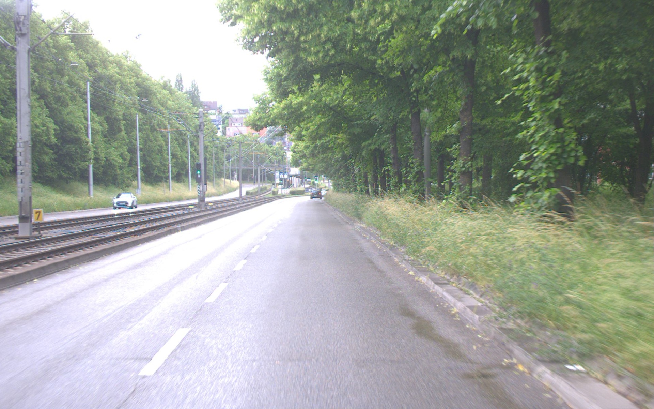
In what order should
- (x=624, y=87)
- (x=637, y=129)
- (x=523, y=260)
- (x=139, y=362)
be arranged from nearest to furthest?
(x=139, y=362), (x=523, y=260), (x=624, y=87), (x=637, y=129)

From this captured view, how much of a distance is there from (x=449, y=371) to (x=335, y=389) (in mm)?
1390

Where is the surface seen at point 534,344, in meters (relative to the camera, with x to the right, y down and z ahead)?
(1.92, 1.31, 10.70)

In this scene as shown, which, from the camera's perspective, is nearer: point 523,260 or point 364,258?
point 523,260

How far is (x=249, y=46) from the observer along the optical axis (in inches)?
973

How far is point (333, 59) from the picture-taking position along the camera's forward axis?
112ft

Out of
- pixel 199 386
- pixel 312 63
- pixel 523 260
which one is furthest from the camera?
pixel 312 63

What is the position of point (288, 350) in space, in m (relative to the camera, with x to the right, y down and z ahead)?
(-0.34, 1.40, 10.98)

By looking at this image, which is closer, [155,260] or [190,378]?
[190,378]

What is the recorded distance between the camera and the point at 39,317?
529 inches

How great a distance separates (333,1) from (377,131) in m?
28.4

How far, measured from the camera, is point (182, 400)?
830cm

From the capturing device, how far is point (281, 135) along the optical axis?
53383 millimetres

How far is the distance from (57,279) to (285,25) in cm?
784

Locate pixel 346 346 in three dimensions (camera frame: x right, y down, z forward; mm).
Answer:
(209, 1392, 11238)

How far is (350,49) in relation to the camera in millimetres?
36176

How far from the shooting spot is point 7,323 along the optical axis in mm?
12939

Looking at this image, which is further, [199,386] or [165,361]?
[165,361]

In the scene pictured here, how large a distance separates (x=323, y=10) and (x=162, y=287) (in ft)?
28.4

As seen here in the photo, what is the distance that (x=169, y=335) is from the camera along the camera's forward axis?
39.0 ft

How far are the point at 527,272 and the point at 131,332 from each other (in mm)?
4098

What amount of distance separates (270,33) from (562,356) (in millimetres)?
15912

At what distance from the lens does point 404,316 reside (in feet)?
45.9
